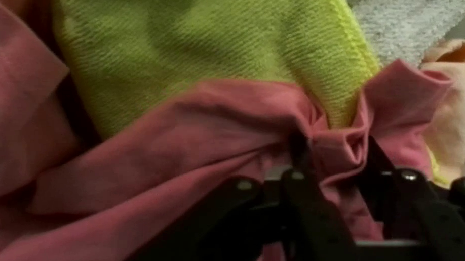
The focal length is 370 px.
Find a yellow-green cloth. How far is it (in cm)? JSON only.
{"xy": [193, 3], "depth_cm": 14.0}
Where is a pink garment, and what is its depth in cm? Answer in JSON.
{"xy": [56, 206], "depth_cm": 15.7}
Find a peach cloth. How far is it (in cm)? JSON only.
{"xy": [450, 57], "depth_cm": 17.8}
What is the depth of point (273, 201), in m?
0.12
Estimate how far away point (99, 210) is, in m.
0.15
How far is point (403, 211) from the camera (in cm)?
11.5
